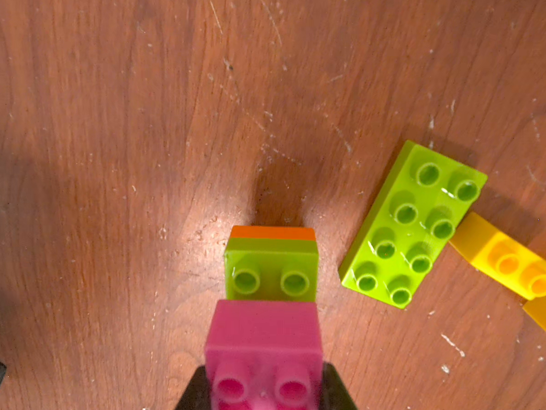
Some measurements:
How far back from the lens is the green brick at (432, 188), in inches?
4.7 in
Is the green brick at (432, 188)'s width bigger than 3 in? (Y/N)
N
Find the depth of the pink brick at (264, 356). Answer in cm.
7.9 cm
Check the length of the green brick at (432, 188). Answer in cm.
6.2 cm
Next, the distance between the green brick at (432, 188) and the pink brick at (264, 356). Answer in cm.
8.8 cm
